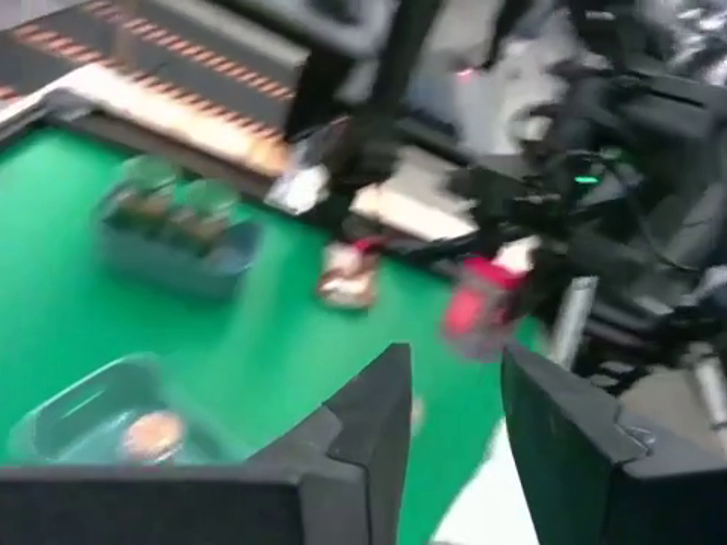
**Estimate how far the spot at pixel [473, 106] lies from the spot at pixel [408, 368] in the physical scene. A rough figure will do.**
113 cm

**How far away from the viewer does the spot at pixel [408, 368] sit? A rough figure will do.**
10 cm

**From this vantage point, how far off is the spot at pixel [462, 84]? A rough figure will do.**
121 cm

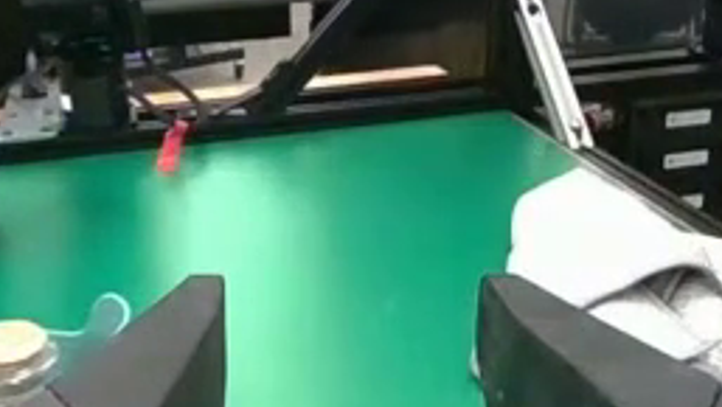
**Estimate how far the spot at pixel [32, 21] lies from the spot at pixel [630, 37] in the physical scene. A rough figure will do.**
169 cm

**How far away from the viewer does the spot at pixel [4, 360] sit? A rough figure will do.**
33 cm

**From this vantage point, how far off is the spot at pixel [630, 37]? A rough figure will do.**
212 cm

